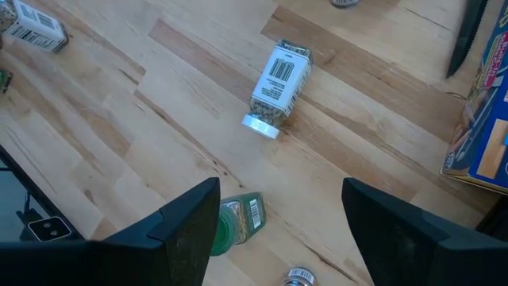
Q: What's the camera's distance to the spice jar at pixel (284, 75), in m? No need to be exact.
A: 0.28 m
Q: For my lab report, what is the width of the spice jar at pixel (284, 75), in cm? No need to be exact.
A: 5 cm
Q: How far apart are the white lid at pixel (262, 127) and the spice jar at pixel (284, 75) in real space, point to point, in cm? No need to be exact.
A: 6 cm
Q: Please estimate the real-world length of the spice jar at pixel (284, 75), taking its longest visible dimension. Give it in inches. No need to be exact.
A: 4 in
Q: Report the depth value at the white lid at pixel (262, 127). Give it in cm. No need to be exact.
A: 29 cm
